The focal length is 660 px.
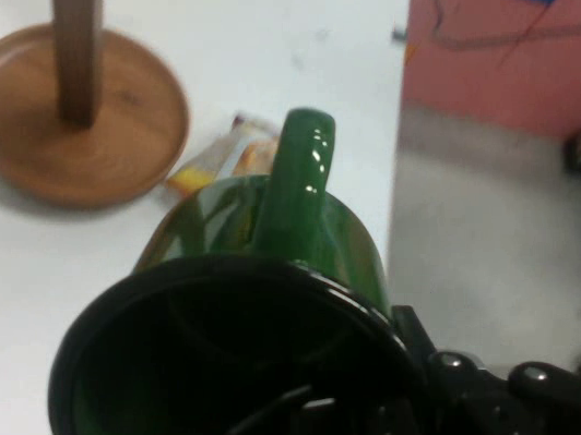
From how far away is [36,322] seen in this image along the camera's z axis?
15.84 inches

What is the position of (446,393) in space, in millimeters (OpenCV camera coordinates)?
(30, 34, 128)

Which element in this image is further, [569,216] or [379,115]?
[569,216]

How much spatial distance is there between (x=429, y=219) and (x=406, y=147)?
15.5 centimetres

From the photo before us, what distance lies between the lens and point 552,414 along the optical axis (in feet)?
0.432

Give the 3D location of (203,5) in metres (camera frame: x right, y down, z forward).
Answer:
(-0.072, -0.177, 0.553)

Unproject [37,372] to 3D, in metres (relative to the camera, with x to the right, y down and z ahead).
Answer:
(-0.150, 0.092, 0.391)

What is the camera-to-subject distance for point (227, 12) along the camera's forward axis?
557 mm

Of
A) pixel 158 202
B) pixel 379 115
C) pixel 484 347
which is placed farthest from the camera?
pixel 484 347

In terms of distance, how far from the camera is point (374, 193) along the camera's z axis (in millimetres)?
515

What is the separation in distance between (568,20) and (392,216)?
1.416 feet

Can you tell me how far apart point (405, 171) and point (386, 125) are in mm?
720

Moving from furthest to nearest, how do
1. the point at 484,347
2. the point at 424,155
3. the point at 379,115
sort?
the point at 424,155, the point at 484,347, the point at 379,115

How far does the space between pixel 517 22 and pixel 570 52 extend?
12.7cm

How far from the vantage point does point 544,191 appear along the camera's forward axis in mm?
1328

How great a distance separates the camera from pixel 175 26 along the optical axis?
53.4cm

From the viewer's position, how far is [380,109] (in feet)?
1.823

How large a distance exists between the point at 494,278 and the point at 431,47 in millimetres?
429

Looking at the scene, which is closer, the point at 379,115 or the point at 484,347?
the point at 379,115

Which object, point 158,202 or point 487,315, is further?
point 487,315

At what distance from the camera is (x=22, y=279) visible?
411 mm

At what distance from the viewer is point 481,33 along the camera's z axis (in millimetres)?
1149

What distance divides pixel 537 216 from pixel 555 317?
20.5 cm
